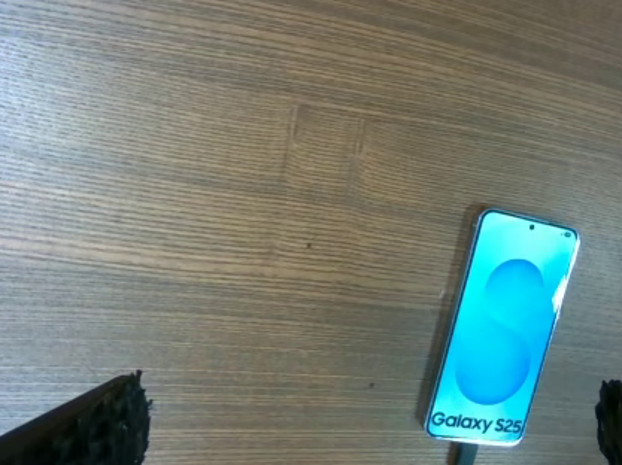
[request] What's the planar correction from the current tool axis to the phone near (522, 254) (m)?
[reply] Right by 0.086 metres, down by 0.067 metres
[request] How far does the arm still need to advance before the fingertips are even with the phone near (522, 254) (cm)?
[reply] 18.9 centimetres
